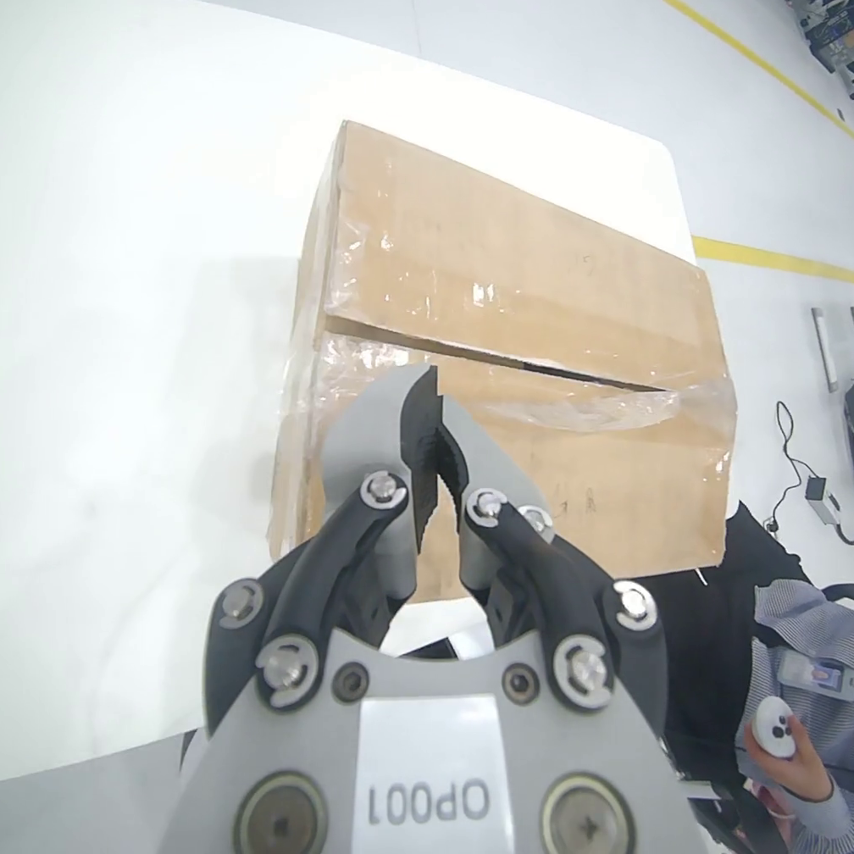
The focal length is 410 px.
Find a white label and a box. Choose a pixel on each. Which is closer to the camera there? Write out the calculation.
White label: pixel (433, 790), depth ≈ 5.1 cm
Box: pixel (576, 340), depth ≈ 24.2 cm
Compare the depths: 5.1 < 24.2
Closer: white label
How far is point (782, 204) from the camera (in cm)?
230.8
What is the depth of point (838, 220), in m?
2.760
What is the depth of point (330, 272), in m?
0.179
